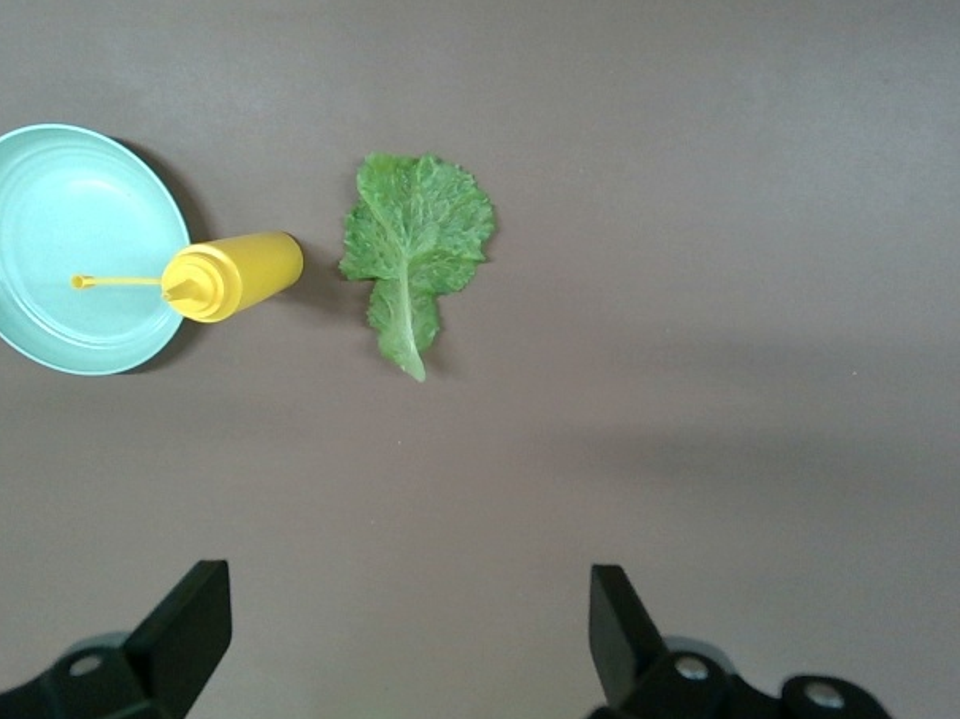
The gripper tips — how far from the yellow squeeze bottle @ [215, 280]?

25.5 centimeters

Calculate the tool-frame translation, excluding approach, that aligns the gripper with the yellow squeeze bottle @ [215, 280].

Left: 12.8 centimeters, up: 8.0 centimeters

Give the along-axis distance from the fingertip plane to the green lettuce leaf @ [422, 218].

32.7 centimeters

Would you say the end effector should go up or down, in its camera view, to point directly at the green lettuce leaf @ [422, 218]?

Up

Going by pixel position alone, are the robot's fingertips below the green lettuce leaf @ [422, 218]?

Yes

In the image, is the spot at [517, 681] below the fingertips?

Yes

